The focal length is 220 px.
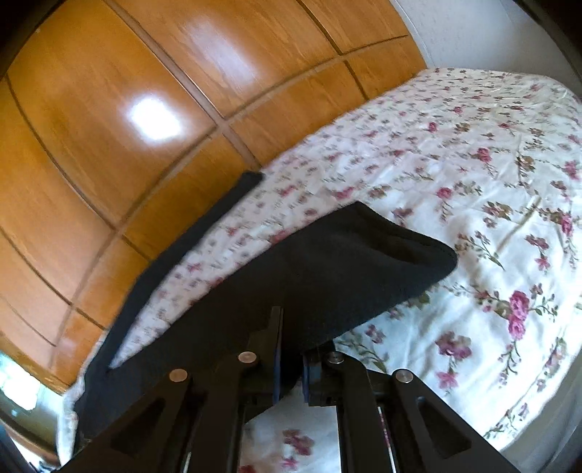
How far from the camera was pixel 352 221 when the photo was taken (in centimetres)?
18.7

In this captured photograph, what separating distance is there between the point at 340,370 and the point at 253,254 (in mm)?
206

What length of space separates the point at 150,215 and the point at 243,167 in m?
0.270

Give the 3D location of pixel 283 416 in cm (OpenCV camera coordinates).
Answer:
(-0.4, 10.0, 11.0)

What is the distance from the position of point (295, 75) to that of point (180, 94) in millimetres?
286

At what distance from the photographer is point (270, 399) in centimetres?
6.1

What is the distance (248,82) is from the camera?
41.4cm

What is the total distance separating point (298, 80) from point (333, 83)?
102 millimetres

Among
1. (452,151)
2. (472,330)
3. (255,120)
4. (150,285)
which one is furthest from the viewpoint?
(255,120)

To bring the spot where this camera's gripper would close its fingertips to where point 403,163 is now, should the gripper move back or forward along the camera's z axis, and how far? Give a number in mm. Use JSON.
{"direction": "forward", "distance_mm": 93}

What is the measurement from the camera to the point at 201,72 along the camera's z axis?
0.363 m

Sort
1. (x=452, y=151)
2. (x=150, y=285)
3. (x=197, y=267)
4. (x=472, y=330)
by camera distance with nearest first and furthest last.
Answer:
(x=472, y=330) < (x=452, y=151) < (x=197, y=267) < (x=150, y=285)

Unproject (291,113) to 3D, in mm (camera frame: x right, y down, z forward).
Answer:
(6, -349, 485)

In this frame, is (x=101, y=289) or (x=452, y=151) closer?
(x=452, y=151)

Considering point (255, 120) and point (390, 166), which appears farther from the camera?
point (255, 120)

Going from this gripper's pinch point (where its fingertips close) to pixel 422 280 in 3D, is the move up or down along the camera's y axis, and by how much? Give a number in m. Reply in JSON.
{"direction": "up", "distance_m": 0.020}

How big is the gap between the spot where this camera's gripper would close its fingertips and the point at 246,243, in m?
0.179

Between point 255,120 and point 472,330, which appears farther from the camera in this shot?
point 255,120

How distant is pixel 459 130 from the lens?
0.661 ft

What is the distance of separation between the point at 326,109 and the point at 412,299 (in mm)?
562

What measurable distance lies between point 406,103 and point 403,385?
0.515 m

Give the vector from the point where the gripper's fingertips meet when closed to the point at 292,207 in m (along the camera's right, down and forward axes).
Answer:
(0.003, -0.096, 0.164)

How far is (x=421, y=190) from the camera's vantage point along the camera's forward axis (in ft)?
0.578

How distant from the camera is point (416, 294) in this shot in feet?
0.375

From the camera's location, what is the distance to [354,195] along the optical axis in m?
0.233

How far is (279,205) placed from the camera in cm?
31.6

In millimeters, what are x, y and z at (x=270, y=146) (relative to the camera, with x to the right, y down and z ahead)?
(-46, -264, 512)
